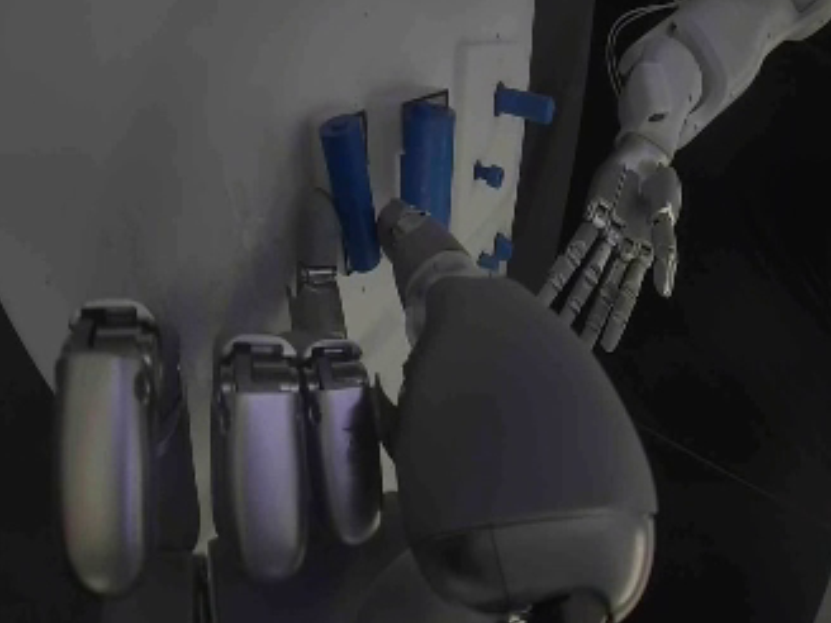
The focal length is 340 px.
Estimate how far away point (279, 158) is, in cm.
12.4
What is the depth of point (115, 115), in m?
0.074
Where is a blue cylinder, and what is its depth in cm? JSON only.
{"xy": [426, 173], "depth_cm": 15.5}
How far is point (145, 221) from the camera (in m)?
0.090
